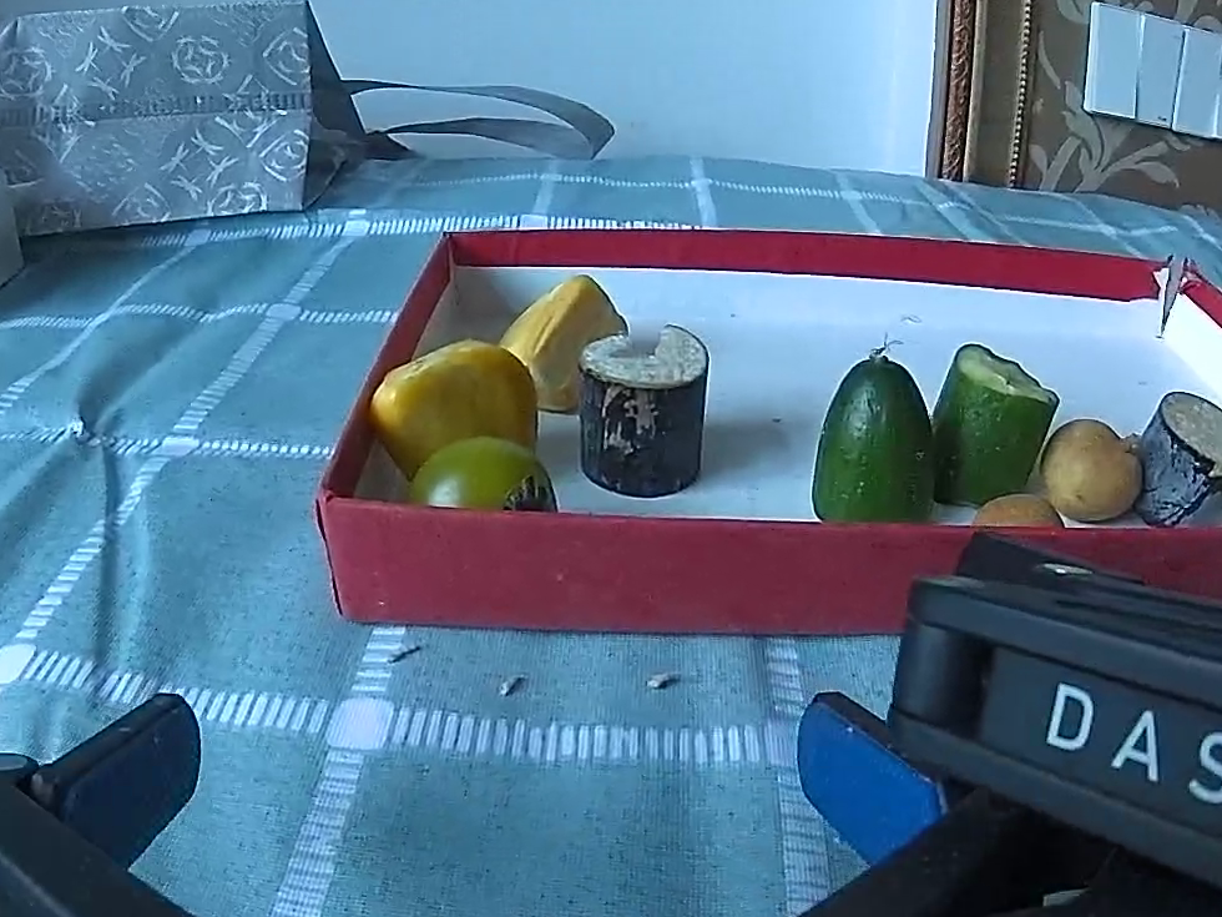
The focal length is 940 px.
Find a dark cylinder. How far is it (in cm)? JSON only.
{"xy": [639, 394], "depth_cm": 23.3}
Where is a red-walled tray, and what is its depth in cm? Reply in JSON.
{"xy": [784, 310], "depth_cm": 34.2}
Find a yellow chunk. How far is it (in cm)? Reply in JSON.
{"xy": [576, 310], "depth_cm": 29.2}
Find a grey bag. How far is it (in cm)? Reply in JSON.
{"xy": [120, 117], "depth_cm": 46.4}
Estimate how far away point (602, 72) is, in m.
0.702
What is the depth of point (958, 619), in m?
0.090
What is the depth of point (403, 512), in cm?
19.2
